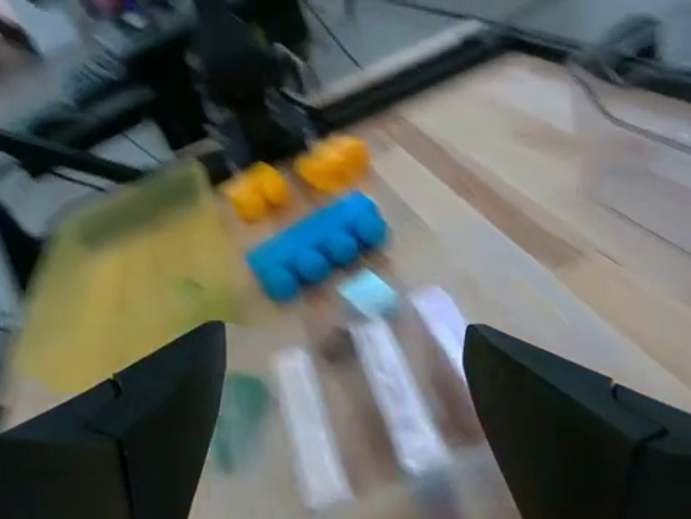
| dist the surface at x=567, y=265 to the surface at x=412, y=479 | 22 centimetres |
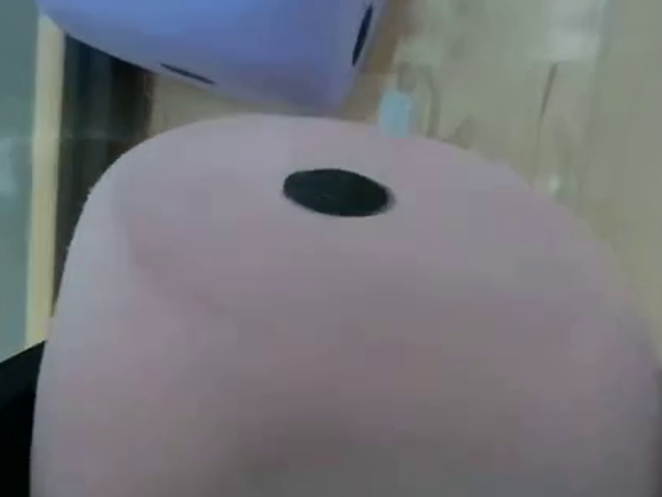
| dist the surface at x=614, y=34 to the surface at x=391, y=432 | 15 centimetres |
